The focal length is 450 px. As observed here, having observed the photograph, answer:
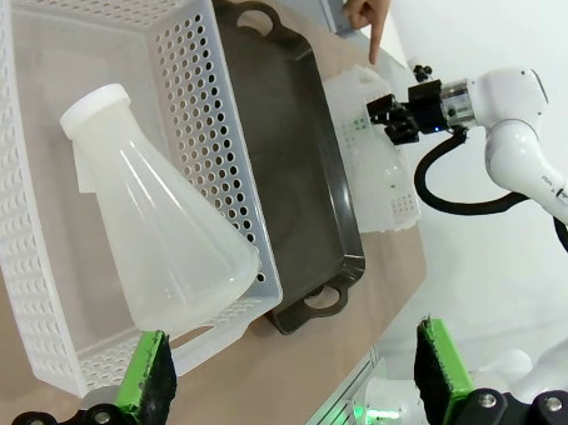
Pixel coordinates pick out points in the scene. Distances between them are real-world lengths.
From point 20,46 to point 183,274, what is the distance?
0.685 feet

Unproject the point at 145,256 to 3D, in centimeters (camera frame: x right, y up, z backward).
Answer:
(-8.9, -2.9, -28.2)

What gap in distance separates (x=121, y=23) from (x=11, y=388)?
0.316m

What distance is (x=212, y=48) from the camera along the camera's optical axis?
378mm

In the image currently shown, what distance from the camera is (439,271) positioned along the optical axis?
1.774 m

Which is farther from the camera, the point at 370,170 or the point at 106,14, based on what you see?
the point at 370,170

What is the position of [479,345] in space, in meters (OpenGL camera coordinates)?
(0.815, -0.556, -1.715)

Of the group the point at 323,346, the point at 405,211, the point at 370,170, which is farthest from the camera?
the point at 405,211

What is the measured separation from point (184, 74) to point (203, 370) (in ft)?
0.890

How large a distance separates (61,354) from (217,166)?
225 mm

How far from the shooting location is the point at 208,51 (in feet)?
1.249

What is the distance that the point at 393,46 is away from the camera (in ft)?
4.754

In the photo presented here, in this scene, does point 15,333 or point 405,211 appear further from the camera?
point 405,211

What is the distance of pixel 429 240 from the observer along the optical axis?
177.7 centimetres

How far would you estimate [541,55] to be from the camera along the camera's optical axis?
1455mm

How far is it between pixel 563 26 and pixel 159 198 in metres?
1.725

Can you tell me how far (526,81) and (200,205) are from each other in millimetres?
582

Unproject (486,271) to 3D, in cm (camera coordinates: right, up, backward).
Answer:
(80.5, -23.9, -167.7)

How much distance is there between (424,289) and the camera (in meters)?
1.814

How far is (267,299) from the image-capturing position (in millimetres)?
378

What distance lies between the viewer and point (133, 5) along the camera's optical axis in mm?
351

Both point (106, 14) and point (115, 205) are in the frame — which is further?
point (106, 14)

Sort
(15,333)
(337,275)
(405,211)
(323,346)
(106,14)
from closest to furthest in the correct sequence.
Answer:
(15,333)
(106,14)
(323,346)
(337,275)
(405,211)
